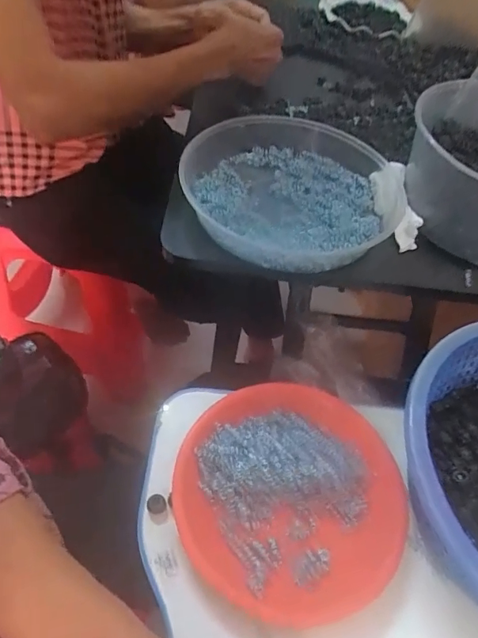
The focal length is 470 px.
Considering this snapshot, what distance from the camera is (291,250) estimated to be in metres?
0.44

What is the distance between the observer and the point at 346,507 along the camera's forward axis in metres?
0.41

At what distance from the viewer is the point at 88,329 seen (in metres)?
1.05

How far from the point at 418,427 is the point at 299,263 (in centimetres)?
17.7

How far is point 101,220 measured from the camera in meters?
0.73

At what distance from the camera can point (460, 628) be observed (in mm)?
374

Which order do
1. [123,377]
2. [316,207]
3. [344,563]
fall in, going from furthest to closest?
[123,377] > [316,207] > [344,563]

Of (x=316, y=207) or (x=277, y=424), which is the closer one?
(x=277, y=424)

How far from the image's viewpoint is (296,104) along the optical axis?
647mm

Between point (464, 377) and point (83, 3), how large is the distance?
675 mm

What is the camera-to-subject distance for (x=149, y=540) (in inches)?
15.09

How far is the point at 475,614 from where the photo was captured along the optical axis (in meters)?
0.38

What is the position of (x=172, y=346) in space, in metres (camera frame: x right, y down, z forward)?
(-0.162, 0.067, 1.140)

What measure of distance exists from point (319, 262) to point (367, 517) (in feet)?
0.76

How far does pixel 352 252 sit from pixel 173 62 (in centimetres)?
33.5

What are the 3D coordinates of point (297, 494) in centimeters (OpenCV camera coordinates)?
(5.1, 15.2, 40.5)

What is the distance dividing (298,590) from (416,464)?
0.14 metres

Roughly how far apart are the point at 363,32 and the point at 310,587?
886 mm

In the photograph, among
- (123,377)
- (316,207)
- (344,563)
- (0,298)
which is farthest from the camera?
(123,377)

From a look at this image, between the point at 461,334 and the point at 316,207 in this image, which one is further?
the point at 316,207

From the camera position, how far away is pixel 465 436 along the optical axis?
1.353ft

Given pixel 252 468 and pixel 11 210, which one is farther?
pixel 11 210

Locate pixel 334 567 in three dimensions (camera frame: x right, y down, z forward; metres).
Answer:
(0.077, 0.201, 0.378)
